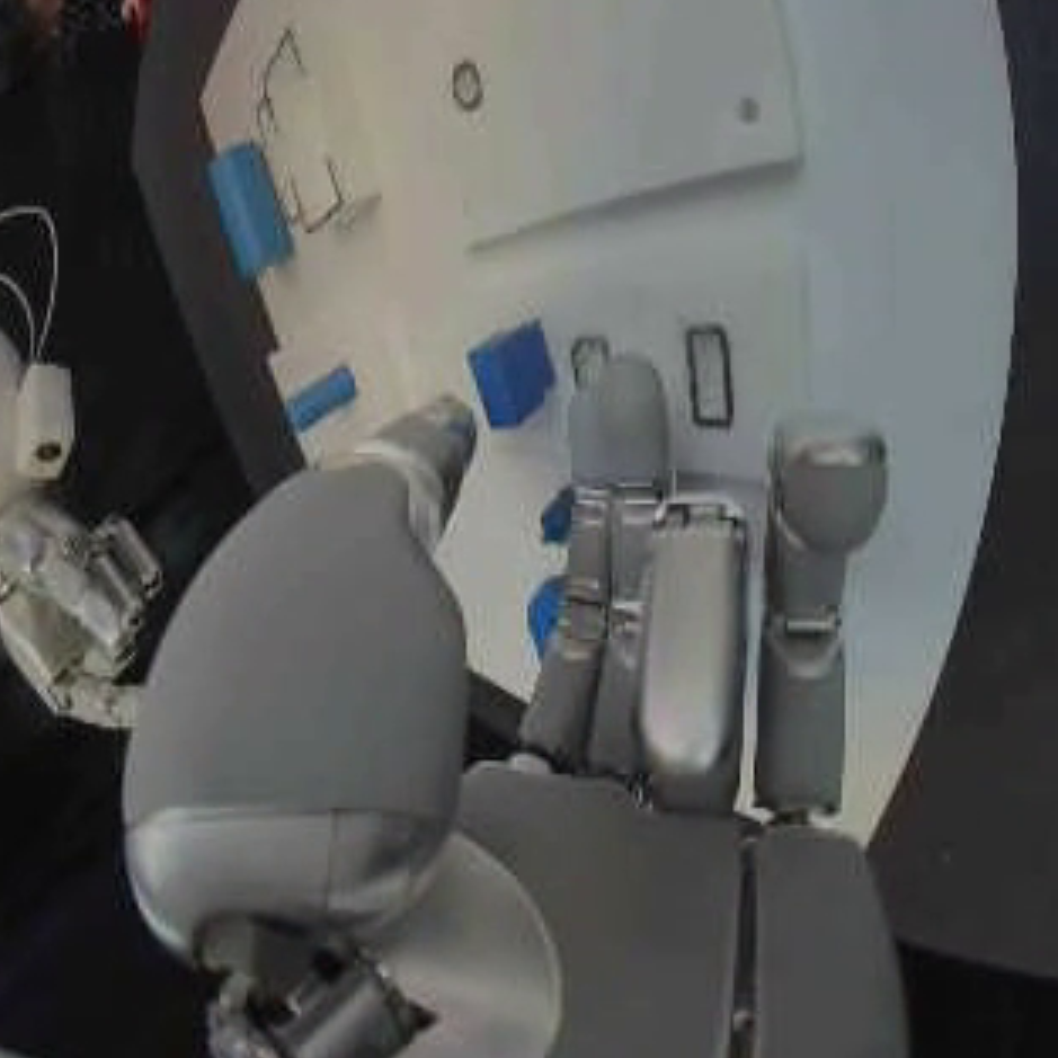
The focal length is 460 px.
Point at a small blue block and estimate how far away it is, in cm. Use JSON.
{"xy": [238, 180], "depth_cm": 20.6}
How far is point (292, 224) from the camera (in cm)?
22.6
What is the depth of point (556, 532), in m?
0.17
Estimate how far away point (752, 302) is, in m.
0.10
